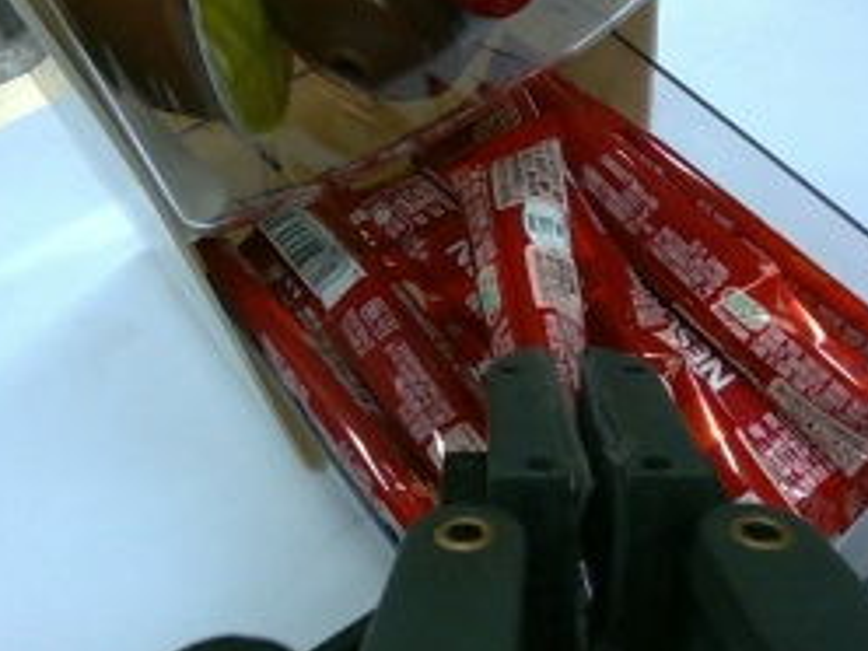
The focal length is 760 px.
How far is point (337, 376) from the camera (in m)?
0.161
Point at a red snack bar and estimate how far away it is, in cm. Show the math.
Location: (341, 411)
Opposite edges: (293, 393), (339, 361)
Span in pixels = sqrt((339 - 293)**2 + (393 - 361)**2) = 56 px
Physical span ~ 1.2 cm
Depth = focal length * physical span / span in pixels = 760 * 1.2 / 56 = 16.3 cm
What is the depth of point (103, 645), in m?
0.203
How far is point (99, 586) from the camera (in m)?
0.214
